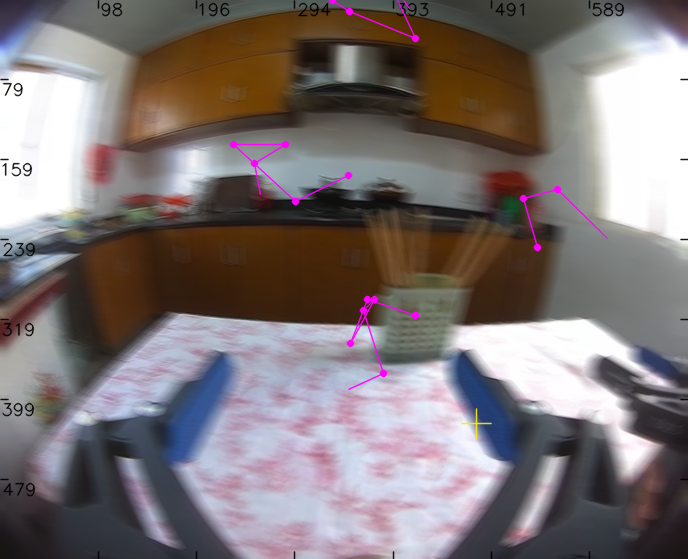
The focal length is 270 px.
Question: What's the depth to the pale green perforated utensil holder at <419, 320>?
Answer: about 0.40 m

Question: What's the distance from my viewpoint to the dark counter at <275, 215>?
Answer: about 1.60 m

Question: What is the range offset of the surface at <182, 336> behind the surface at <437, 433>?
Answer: about 0.18 m

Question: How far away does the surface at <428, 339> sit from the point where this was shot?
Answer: about 0.42 m

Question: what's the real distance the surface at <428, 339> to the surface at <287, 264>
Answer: about 1.23 m

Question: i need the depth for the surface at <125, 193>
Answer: about 1.70 m

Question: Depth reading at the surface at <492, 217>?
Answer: about 1.86 m

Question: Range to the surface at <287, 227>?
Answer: about 1.48 m

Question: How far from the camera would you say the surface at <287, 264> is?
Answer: about 1.55 m

